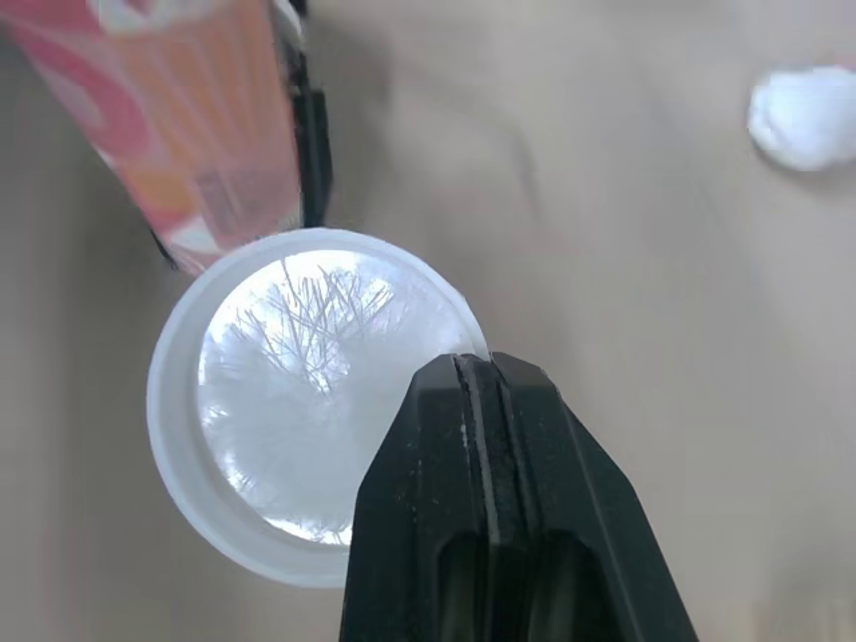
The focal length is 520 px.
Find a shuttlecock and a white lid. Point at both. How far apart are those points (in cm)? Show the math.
Shuttlecock: at (800, 110), depth ≈ 26.8 cm
White lid: at (289, 353), depth ≈ 10.9 cm
Difference across the image ≈ 25.1 cm
Depth difference = 26.8 - 10.9 = 15.9 cm
Total distance = sqrt(difference across the image^2 + depth difference^2) = sqrt(25.1^2 + 15.9^2) = 29.7 cm
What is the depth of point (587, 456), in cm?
6.6
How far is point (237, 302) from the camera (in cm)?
10.9
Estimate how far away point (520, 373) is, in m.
0.081
